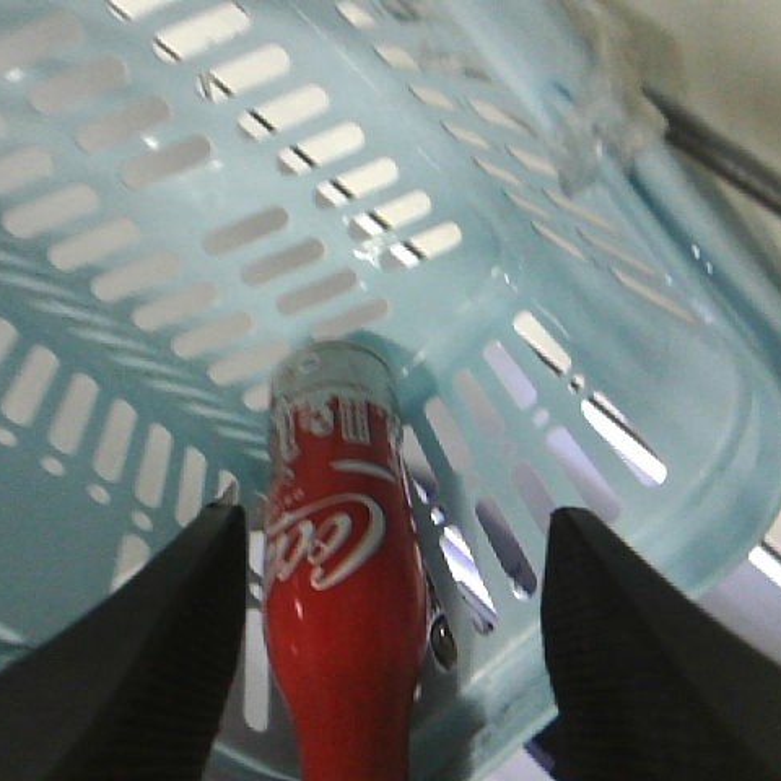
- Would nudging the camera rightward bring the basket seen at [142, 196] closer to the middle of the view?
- No.
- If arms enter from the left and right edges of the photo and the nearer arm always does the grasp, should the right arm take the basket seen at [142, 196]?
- No.
